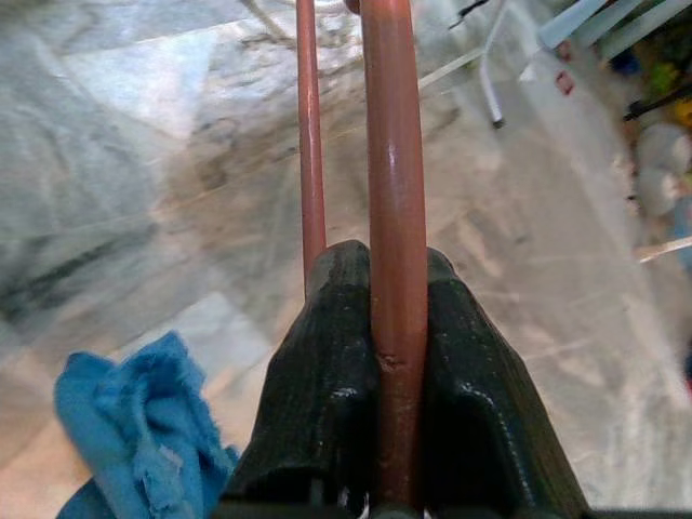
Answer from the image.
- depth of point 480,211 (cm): 118.9
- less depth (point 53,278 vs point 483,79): point 53,278
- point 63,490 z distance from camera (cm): 63.7
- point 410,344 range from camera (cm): 6.2
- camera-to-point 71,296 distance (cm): 69.6
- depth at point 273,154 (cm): 92.3
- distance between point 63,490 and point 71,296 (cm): 27.9
